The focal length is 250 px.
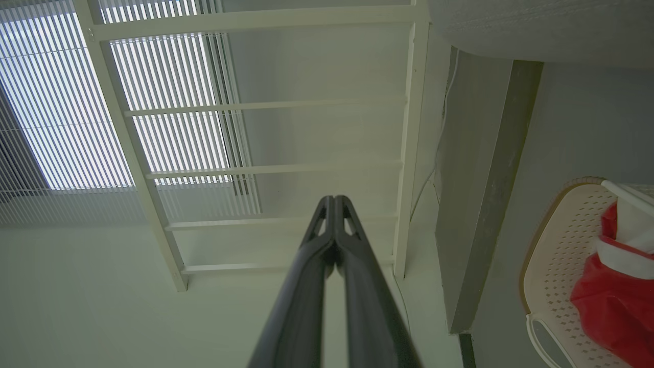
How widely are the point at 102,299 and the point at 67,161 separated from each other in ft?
2.146

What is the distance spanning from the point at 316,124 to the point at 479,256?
73.1cm

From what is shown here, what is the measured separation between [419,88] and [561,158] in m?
0.364

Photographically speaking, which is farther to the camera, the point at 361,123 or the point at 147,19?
the point at 361,123

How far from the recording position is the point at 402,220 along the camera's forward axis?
85.8 cm

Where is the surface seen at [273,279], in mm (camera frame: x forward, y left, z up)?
(1022, 218, -394)

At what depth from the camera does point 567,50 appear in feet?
0.631

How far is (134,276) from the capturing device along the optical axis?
1.058 metres

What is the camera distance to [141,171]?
2.604 ft

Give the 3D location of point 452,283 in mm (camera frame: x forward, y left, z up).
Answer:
(882, -453, -357)

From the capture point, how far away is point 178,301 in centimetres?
100.6

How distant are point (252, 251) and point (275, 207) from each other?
0.212 m

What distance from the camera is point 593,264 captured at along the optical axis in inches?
15.10

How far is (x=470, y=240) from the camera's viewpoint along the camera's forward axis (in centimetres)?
74.4

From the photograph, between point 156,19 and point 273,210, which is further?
point 273,210

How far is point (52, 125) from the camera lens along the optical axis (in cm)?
102.7

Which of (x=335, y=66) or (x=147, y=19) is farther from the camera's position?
(x=335, y=66)

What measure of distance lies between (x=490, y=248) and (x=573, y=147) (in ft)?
1.238

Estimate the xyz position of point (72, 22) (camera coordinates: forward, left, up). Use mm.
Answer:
(853, 941, 603)

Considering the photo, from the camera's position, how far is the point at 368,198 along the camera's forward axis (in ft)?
3.638

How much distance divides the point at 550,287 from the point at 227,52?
3.497 feet
